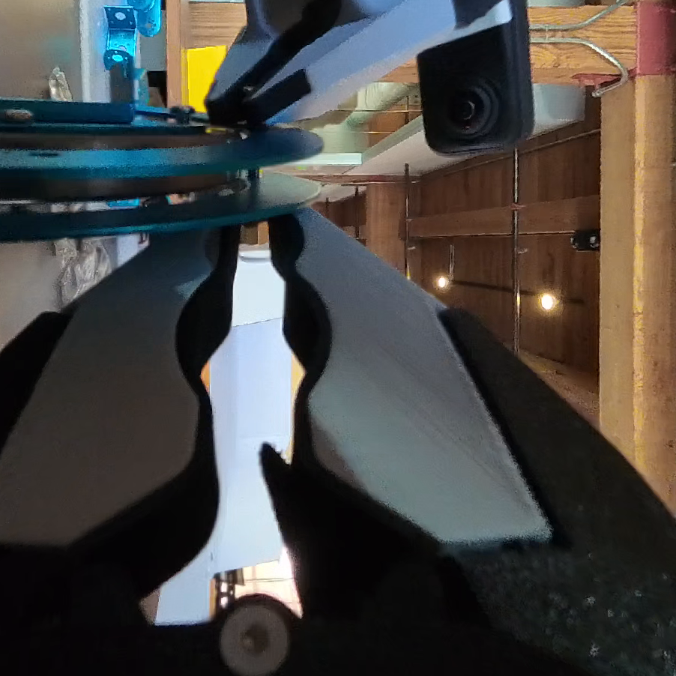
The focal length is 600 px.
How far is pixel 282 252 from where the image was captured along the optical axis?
121 mm

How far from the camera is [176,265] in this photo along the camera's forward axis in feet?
0.333

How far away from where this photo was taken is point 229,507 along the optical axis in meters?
0.851

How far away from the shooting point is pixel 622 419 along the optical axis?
126.69 inches

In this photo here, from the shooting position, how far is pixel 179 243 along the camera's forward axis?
0.107 metres

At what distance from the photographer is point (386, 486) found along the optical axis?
0.073 m

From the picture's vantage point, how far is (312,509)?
0.076 meters
